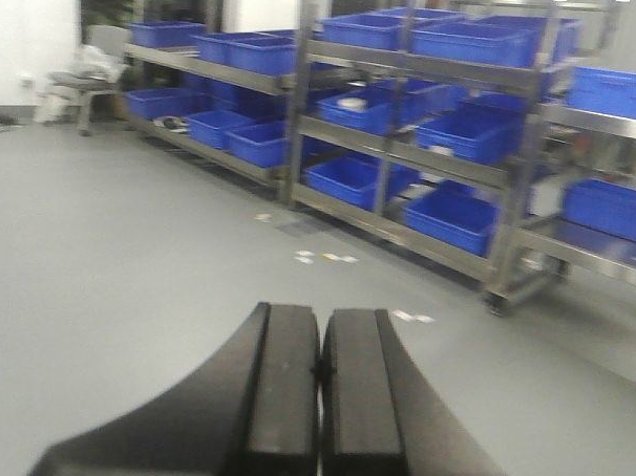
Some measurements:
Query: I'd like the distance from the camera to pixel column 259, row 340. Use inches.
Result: 3.9 in.
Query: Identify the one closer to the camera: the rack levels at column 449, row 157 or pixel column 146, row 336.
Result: Pixel column 146, row 336.
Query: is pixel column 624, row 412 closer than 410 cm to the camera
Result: Yep.
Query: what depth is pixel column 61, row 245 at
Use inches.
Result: 90.1 in.
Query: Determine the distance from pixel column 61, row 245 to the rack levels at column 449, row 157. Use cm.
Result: 175.8 cm.
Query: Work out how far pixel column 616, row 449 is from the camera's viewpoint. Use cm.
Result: 154.9 cm.
